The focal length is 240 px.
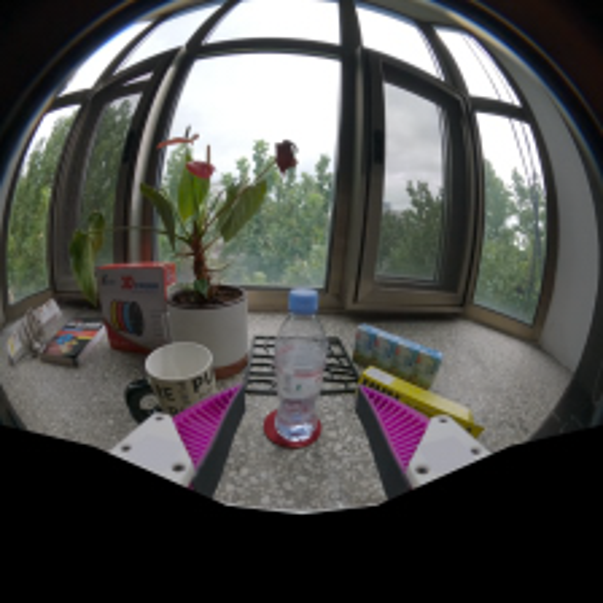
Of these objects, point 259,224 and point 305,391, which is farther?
point 259,224

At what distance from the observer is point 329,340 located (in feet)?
2.063

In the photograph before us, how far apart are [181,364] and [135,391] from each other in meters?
0.088

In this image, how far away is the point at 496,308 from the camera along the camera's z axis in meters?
0.809

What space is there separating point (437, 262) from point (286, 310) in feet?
2.194

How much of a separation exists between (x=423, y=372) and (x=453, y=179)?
2.745ft

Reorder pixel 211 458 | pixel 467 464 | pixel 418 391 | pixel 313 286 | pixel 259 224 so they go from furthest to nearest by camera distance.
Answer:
pixel 313 286 → pixel 259 224 → pixel 418 391 → pixel 211 458 → pixel 467 464

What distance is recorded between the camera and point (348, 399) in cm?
40.5

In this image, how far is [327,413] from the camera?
1.206ft

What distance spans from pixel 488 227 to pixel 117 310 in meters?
1.381

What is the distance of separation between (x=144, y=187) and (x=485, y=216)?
3.999 ft

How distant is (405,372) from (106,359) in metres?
0.688

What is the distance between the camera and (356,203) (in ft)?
2.212

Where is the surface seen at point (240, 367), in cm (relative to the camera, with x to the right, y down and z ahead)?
(-12.7, 13.9, 46.6)

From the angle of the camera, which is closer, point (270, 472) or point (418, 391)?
point (270, 472)

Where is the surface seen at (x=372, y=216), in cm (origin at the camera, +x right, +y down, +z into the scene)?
(21.8, -25.9, 67.2)

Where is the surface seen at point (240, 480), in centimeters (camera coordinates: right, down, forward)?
(-7.7, 22.8, 22.4)

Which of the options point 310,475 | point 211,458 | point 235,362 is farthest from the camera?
point 235,362

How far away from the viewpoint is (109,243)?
2.063 feet

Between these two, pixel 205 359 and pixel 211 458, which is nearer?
pixel 211 458

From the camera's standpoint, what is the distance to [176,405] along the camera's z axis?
0.229 meters

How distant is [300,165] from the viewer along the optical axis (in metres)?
0.712

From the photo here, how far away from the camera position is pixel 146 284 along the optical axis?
416mm
